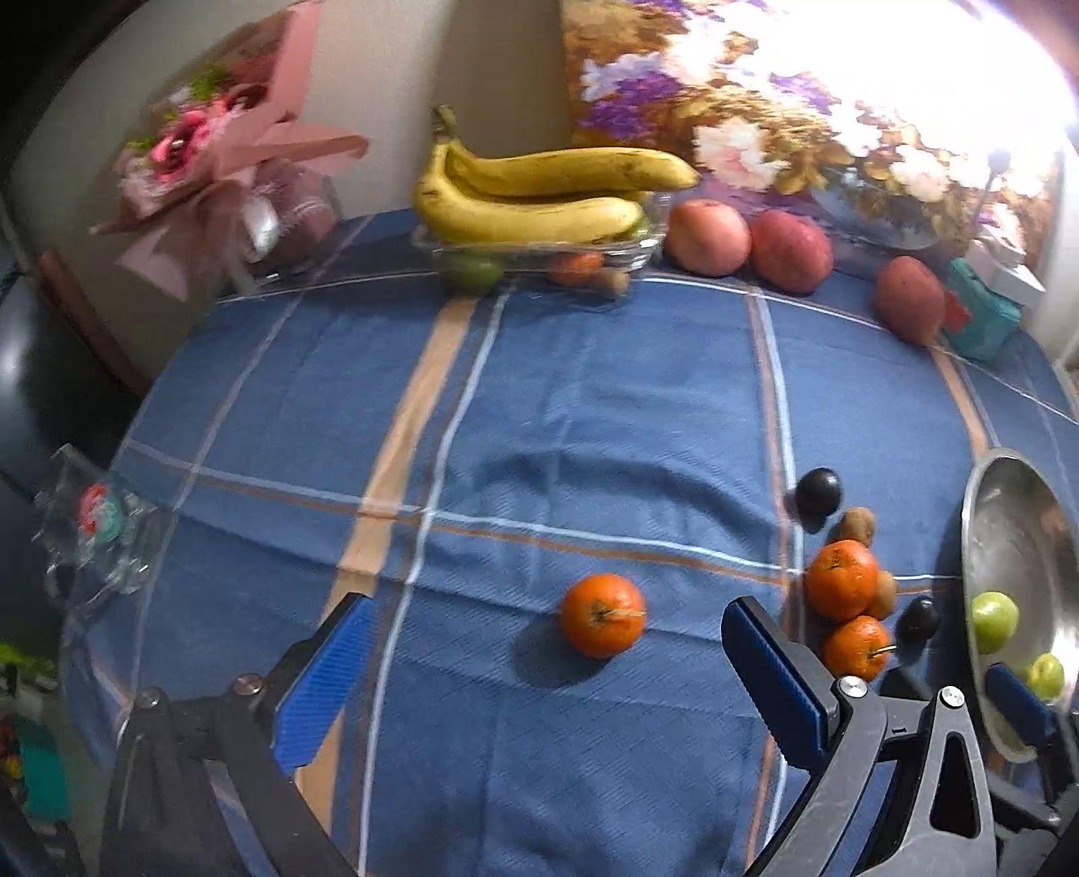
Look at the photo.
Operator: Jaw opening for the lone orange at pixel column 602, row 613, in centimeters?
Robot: The breadth of the lone orange at pixel column 602, row 613 is about 3.7 centimeters.
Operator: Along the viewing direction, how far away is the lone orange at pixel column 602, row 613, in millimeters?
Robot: In camera coordinates, the lone orange at pixel column 602, row 613 has a depth of 161 millimeters.
